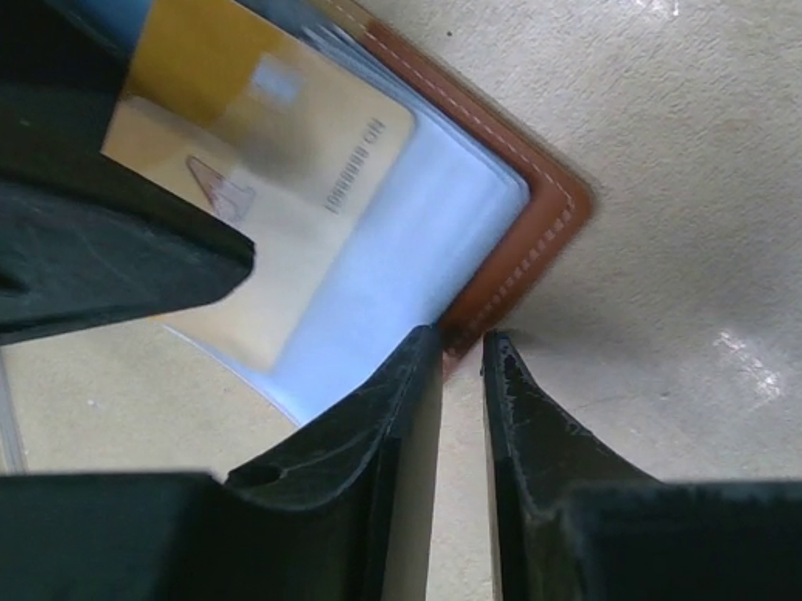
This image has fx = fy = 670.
Query: How far away is the gold card at pixel <251, 127> from the hand's fingertips, in meters?
Result: 0.065 metres
